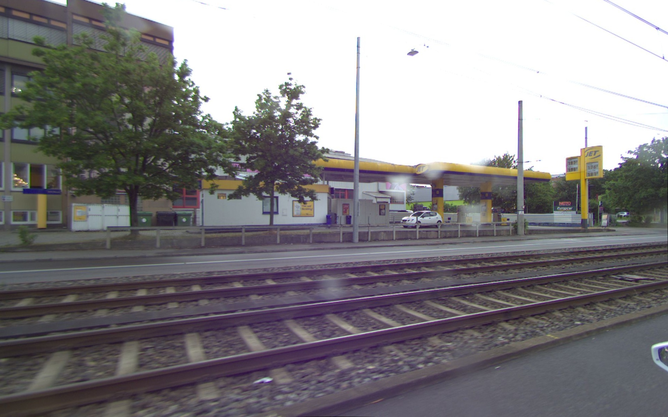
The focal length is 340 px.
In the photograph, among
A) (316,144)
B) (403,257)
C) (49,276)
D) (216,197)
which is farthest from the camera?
(216,197)

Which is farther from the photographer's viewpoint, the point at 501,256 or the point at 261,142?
the point at 261,142

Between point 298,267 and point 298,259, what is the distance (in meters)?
3.27

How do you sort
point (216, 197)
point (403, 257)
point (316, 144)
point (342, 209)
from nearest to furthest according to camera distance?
point (403, 257), point (316, 144), point (216, 197), point (342, 209)

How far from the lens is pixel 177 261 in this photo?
1164cm

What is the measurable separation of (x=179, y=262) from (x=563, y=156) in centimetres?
3916

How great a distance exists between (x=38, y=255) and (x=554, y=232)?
33800 millimetres

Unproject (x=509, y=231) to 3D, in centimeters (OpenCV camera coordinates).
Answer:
(1427, 167, 2829)

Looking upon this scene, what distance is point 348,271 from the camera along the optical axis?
904 centimetres

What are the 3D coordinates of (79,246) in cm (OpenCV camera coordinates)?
(-1119, 149, 1492)

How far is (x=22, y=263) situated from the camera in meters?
10.6

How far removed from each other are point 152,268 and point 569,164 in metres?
40.0

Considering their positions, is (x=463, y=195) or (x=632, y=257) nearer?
(x=632, y=257)

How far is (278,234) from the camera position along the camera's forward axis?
19.1m

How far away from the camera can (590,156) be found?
111ft

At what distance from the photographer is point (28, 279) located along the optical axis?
23.2ft

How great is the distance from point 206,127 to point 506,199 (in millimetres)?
61061

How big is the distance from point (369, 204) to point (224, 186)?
50.6 ft

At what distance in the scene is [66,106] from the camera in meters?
14.4

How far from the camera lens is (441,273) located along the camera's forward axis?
878cm

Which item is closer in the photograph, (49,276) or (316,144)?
(49,276)

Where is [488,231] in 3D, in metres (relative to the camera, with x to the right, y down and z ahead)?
(12.09, 1.61, 27.30)

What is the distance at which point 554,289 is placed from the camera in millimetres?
7169
